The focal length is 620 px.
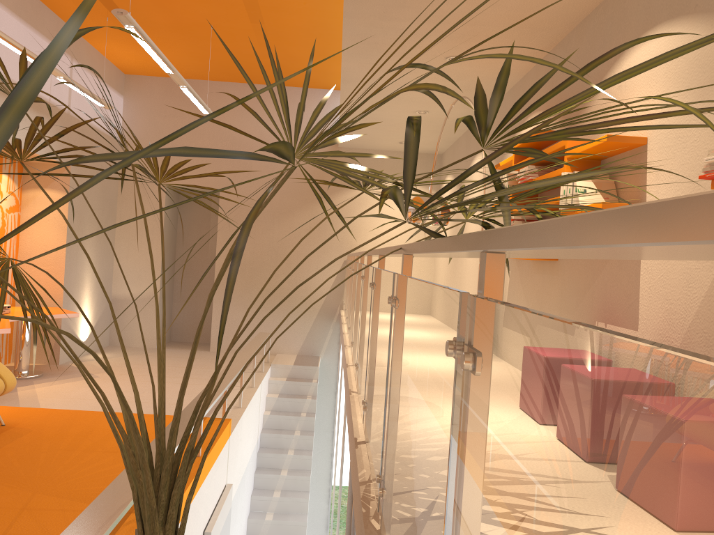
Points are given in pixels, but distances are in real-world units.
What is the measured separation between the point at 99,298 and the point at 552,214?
8.67 metres

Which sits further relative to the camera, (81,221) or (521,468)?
(81,221)

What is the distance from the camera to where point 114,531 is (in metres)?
3.21

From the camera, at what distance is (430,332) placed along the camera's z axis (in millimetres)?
1119

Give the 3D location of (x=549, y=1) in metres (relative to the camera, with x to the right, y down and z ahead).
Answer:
(1.26, -1.73, 4.03)

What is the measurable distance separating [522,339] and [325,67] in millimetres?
8643

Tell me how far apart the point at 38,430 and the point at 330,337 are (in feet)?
18.2

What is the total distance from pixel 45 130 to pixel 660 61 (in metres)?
2.14

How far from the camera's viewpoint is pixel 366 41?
16.4 feet

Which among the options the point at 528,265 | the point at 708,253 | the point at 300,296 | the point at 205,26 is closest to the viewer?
the point at 708,253

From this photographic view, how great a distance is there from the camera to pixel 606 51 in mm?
3870

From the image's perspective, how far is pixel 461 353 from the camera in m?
0.89

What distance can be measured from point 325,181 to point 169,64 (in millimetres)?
3609

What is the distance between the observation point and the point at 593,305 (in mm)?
3810

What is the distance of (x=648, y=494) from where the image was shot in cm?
34

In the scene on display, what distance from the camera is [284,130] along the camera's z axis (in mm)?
2348

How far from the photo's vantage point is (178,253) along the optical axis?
10669 mm

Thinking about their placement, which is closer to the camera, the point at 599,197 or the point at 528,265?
the point at 599,197

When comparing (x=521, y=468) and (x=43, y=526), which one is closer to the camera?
(x=521, y=468)

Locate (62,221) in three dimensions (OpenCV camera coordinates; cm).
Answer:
(-382, -60, 801)

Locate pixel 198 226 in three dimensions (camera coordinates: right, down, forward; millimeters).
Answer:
(-2738, -704, 10671)

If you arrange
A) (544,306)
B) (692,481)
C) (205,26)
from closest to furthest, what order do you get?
(692,481) < (544,306) < (205,26)

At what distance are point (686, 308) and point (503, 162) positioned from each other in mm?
2719
